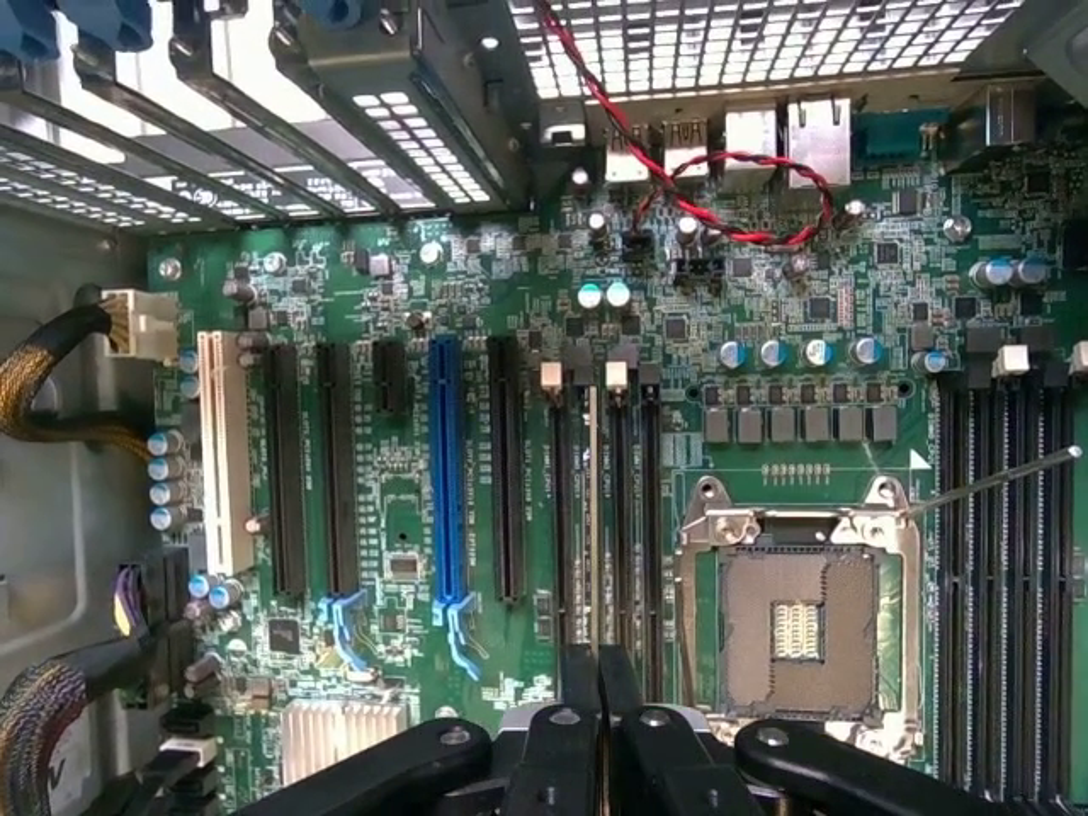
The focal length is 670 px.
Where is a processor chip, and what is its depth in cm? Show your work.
Location: (799, 604)
Opposite edges: (724, 631), (875, 633)
Span in the image = sqrt((875 - 724)**2 + (633 - 631)**2) = 151 px
Actual span ~ 4.9 cm
Distance from the camera = focal length * actual span / span in the image = 670 * 4.9 / 151 = 21.7 cm
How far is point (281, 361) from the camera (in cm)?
23.6
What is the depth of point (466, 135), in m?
0.16
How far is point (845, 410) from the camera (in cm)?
21.3
